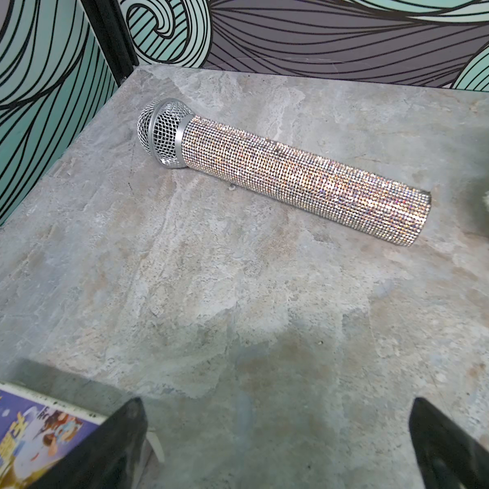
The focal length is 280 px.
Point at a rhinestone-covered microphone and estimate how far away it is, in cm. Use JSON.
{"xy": [285, 177], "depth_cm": 19.8}
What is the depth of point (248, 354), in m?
0.163
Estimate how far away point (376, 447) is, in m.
0.139
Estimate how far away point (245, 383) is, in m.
0.154
